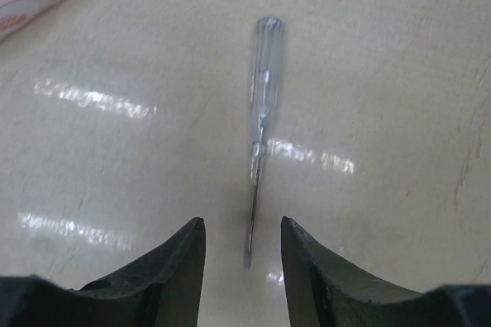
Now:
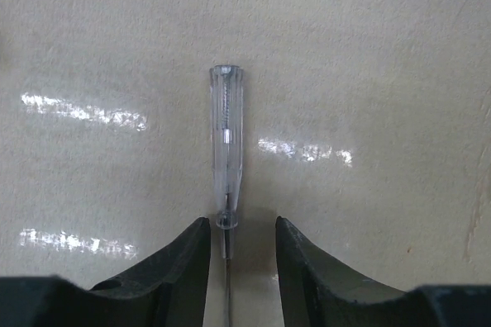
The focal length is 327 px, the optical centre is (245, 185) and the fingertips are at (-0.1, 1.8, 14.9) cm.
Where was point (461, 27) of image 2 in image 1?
[464, 8]
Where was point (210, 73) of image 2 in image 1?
[258, 24]
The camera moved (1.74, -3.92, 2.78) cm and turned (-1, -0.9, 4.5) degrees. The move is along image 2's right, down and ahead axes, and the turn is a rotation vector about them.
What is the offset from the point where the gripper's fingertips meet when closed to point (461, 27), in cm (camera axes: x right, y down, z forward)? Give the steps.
Same point in image 1: (464, 8)
Lens distortion: small
Corrected for the turn = (464, 8) rotated by (1, 0.9, -4.5) degrees = (459, -19)
Parallax in y = -19 − 27 = -46 px
Pixels from centre = -19 − 185 = -204 px
Depth = (focal length × move down − pixels from centre × move ahead) / parallax = (327 × (-3.92) − (-204) × 2.78) / (-46) = (-1281.84 − (-567.12)) / (-46) = -714.72 / (-46) = 15.5 cm
Right of the camera ≈ 10.4 cm
Down from the camera ≈ -7.6 cm
From the fingertips = (right, down, depth) − fingertips = (10.4, -7.6, 15.5) − (-0.1, 1.8, 14.9) = (10.5, -9.4, 0.6) cm
Between the fingers? no
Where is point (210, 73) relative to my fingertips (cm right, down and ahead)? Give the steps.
Same point in image 1: (258, 24)
Lens distortion: small
Corrected for the turn = (258, 24) rotated by (1, 0.9, -4.5) degrees = (250, 16)
Parallax in y = 16 − 73 = -57 px
Pixels from centre = 16 − 185 = -169 px
Depth = (focal length × move down − pixels from centre × move ahead) / parallax = (327 × (-3.92) − (-169) × 2.78) / (-57) = (-1281.84 − (-469.82)) / (-57) = -812.02 / (-57) = 14.2 cm
Right of the camera = (x − centre x) × depth / focal length = (210 − 245) × 14.2 / 327 = -1.5 cm
Down from the camera = (y − centre y) × depth / focal length = (73 − 185) × 14.2 / 327 = -4.9 cm
From the fingertips = (right, down, depth) − fingertips = (-1.5, -4.9, 14.2) − (-0.1, 1.8, 14.9) = (-1.4, -6.7, -0.7) cm
Between the fingers? no
